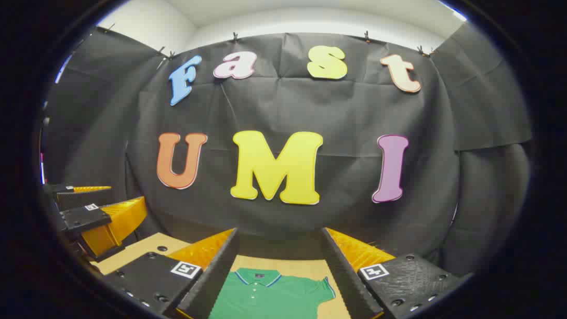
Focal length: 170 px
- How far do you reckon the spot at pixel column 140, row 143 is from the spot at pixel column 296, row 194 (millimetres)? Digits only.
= 907
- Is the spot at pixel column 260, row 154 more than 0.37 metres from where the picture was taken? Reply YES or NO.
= YES
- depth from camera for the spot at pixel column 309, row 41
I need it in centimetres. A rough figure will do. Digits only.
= 69
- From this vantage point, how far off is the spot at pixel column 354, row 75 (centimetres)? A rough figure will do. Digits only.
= 66
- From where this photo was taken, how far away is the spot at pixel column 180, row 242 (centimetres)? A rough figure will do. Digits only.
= 63
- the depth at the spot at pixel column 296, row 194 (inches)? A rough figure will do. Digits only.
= 24
